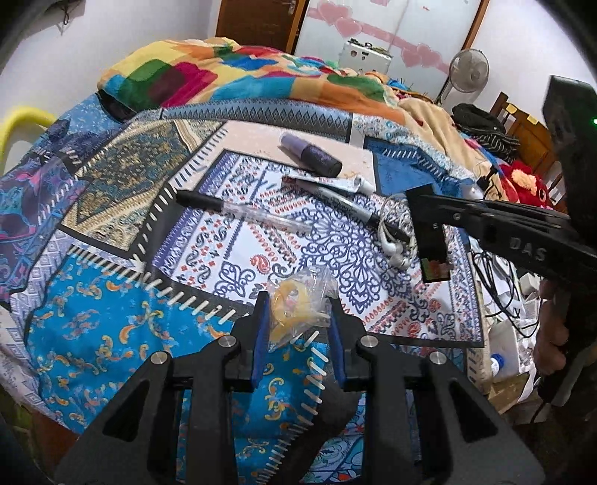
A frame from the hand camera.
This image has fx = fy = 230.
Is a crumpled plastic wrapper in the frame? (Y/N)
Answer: Y
